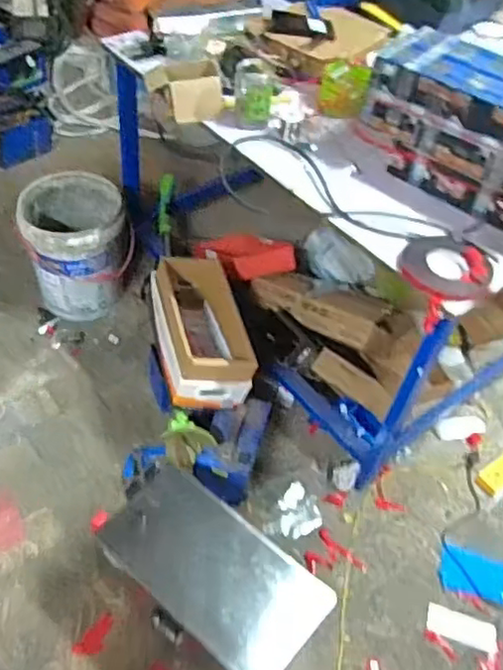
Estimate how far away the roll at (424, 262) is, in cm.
118.0
